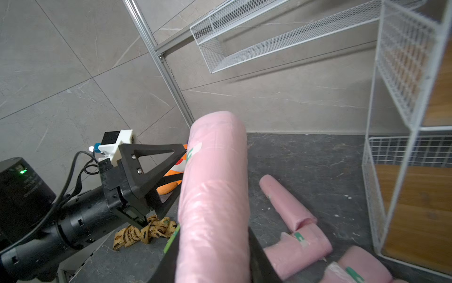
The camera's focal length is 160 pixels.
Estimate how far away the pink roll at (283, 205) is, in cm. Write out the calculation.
True size ≈ 4.8 cm
Edge pixels: (277, 212), (293, 196)
Size in pixels = √((293 − 277)² + (212 − 196)²) = 23 px
Distance from the camera = focal length × true size / size in pixels = 160 × 4.8 / 23 = 33.4 cm
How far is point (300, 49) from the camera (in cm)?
44.0
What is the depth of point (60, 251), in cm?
16.7
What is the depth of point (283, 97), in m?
0.54
